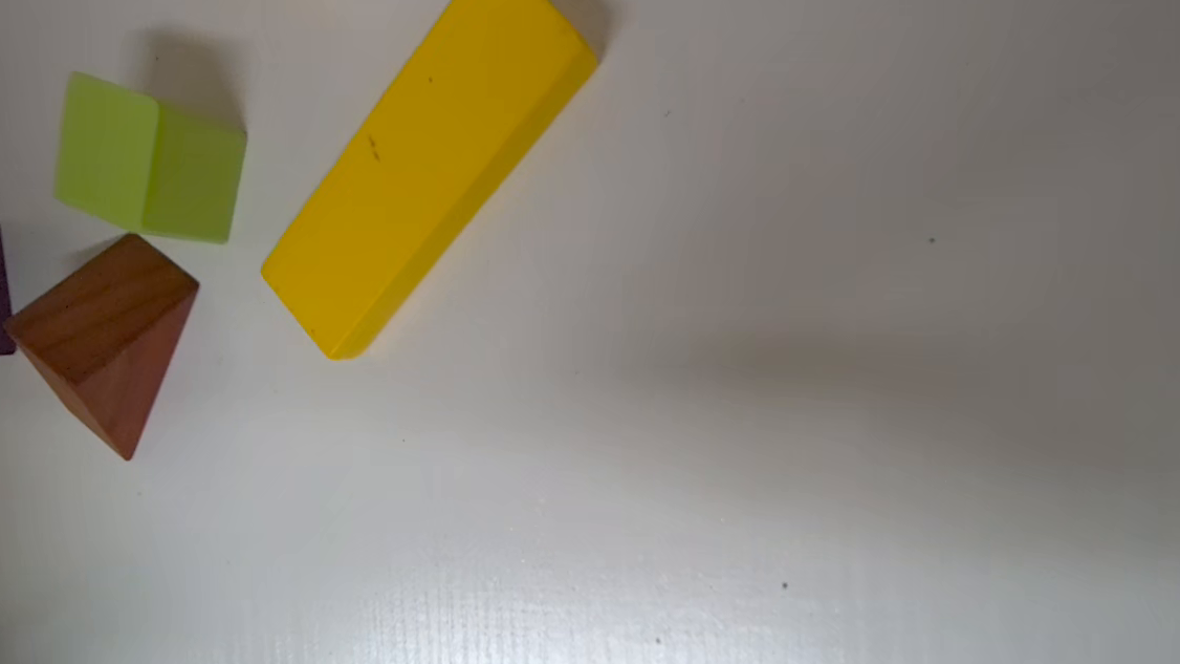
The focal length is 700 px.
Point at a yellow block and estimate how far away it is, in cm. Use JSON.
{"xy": [498, 67], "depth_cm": 15.1}
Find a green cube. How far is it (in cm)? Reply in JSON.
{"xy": [148, 168], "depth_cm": 16.8}
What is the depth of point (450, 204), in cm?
15.7
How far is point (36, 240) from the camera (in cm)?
22.2
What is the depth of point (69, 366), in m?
0.183
